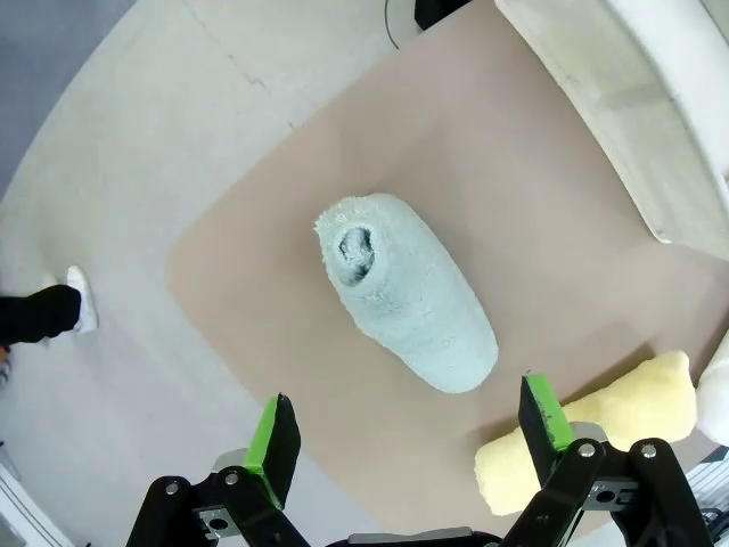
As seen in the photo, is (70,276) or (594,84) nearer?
(594,84)

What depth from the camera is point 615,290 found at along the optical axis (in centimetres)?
33.2

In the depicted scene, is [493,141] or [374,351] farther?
[374,351]

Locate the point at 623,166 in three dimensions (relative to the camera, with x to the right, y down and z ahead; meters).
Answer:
(0.218, -0.092, 0.288)

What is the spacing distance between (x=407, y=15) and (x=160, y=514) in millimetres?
1275

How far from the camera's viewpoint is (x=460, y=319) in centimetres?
27.6

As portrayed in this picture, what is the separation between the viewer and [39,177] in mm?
1369

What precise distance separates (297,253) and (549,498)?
0.318 meters

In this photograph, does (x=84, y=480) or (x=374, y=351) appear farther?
(x=84, y=480)

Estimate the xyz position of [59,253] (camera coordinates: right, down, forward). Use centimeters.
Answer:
(-129.8, -10.3, 144.1)

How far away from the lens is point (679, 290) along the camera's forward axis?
320mm

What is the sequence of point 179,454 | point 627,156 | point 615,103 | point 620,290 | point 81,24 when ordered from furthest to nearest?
point 179,454, point 81,24, point 620,290, point 627,156, point 615,103

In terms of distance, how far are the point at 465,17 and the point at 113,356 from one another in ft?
5.815

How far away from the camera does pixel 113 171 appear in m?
1.298

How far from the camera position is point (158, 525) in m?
0.076

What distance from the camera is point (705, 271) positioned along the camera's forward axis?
311 mm

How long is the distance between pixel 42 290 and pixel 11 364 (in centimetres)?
86.7

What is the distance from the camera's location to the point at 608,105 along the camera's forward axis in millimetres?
246

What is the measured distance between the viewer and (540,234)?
33.0 cm

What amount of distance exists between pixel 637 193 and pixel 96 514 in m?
3.004

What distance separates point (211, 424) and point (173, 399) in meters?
0.187

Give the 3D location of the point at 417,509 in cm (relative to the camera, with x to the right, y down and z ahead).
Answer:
(6.6, 27.4, 43.1)

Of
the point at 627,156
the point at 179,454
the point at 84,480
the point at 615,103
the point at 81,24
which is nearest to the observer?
the point at 615,103
